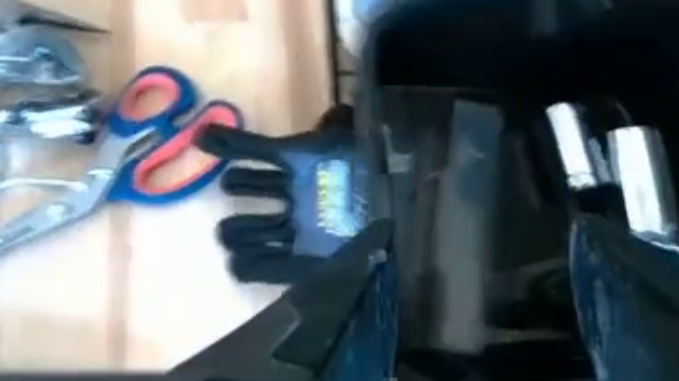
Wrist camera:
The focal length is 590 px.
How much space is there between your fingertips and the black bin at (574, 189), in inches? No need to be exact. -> 3
